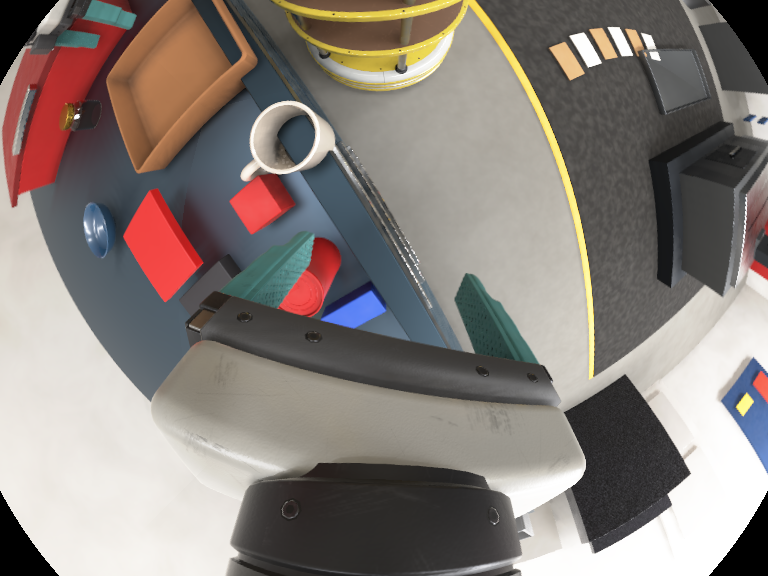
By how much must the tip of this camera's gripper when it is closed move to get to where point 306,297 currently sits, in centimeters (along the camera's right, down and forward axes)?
(-7.9, 2.4, 6.4)

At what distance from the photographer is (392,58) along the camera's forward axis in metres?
0.71

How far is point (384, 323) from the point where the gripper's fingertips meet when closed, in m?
0.20

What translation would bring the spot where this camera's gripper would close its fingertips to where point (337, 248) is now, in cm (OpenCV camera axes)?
(-6.1, -3.5, 13.9)

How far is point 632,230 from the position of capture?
3.665 ft

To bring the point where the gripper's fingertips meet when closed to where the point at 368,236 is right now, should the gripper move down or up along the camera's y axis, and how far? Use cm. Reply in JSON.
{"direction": "up", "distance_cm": 4.3}

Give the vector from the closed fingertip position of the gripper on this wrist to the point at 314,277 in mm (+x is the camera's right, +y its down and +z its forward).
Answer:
(-67, 5, 50)

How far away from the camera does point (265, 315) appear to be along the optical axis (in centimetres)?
7.0

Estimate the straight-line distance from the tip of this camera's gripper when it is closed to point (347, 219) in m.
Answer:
0.12

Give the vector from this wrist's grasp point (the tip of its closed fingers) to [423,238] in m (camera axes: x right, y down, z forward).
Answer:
(0.187, -0.223, 1.048)

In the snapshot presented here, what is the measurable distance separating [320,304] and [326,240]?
0.10 metres

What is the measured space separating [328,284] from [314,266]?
0.03 meters

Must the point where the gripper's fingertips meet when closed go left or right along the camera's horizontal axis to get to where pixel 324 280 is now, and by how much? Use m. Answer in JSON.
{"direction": "left", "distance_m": 0.061}

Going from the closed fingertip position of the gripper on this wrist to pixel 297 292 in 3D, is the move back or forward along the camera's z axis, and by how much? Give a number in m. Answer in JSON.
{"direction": "forward", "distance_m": 0.062}

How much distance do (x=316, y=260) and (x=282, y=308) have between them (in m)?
0.06

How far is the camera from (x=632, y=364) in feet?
5.47

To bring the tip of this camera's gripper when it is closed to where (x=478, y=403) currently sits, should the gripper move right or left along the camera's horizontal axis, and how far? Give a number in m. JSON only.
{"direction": "right", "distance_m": 0.022}

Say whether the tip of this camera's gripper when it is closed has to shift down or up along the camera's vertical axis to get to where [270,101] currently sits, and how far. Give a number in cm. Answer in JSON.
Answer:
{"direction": "up", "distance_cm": 19.0}

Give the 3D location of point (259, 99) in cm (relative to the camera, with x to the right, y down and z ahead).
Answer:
(-13.9, -21.0, 21.6)

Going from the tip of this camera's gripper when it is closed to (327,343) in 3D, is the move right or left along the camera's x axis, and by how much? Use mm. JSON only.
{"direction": "left", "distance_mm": 18}
